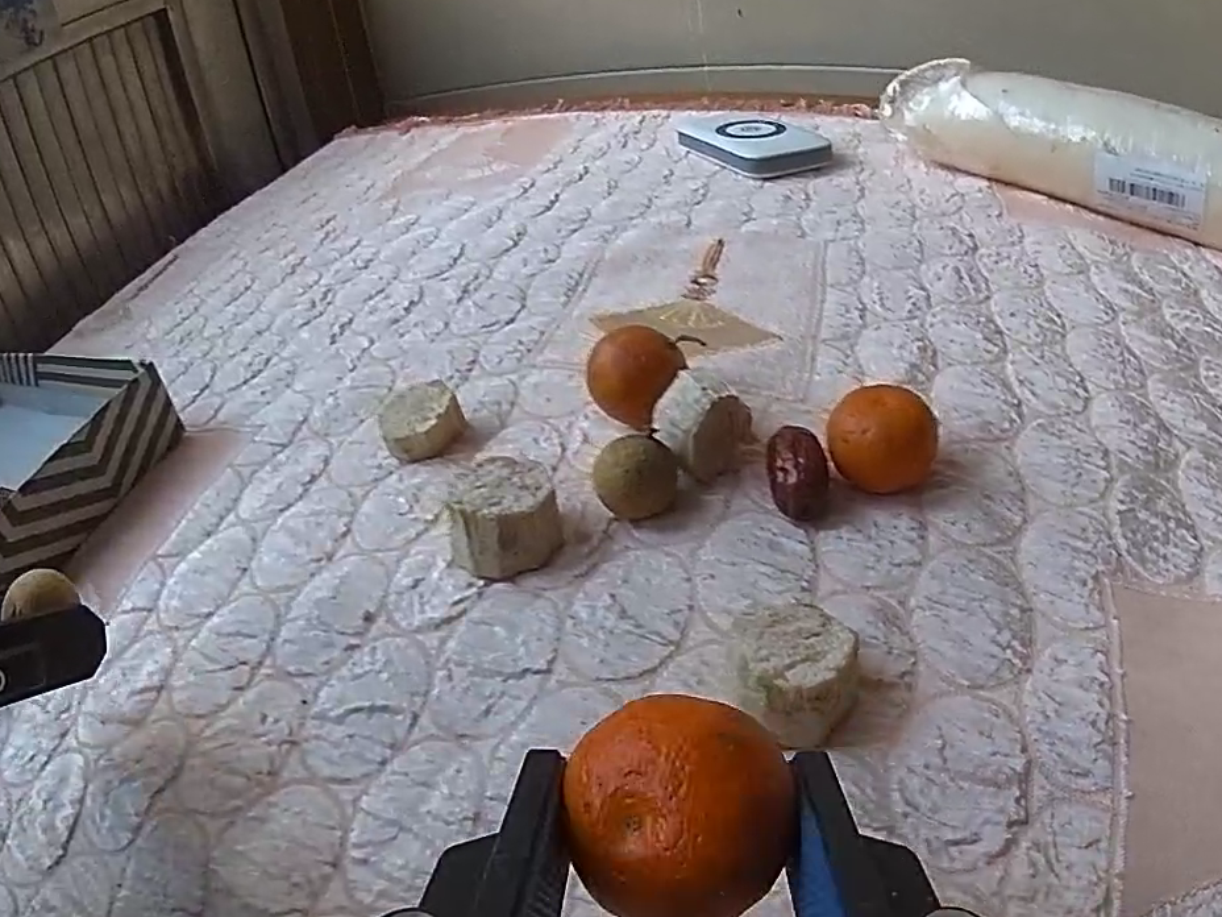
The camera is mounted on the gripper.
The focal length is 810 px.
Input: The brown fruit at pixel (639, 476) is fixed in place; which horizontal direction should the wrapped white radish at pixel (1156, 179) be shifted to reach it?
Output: left
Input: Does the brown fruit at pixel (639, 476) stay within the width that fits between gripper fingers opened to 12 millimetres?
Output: no
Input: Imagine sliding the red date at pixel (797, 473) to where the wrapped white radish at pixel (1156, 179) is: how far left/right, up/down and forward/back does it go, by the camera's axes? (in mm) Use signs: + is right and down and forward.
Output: 210, -168, 98
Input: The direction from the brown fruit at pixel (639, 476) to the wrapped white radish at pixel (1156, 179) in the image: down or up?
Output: up
